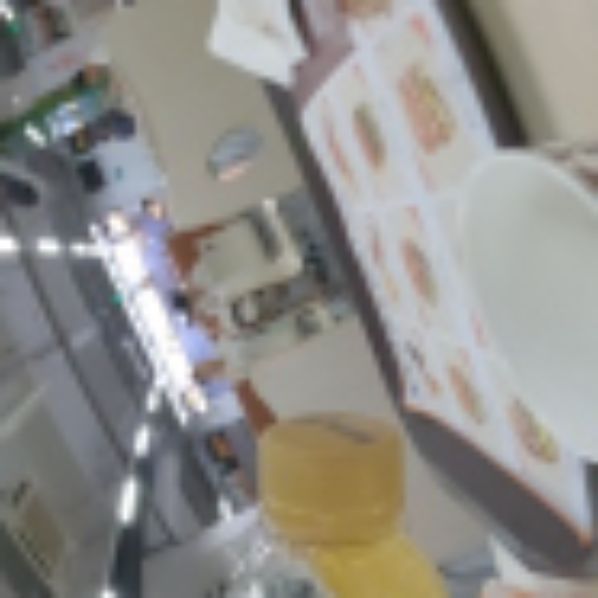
How far away does the white paper cup at [588, 273] sit from the point where this was shot? 0.11 m
What's the z-distance of the spot at pixel [125, 157] from the camera? 7.09 m
How much farther than the spot at pixel [234, 356] is the spot at pixel [125, 324] from the camera? 3.36 m
how much behind the spot at pixel [562, 86] is the spot at pixel [427, 189] 0.12 m
Taking 13 m as the threshold, is the spot at pixel [16, 208] beyond it from the camera? no
How far is the spot at pixel [472, 157] from where the picture was taken? 0.23 m
